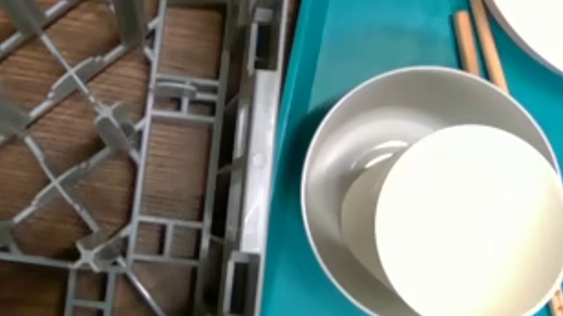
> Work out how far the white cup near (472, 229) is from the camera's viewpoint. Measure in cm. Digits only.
26.0
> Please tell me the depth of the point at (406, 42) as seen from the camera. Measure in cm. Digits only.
33.4
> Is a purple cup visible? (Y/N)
N
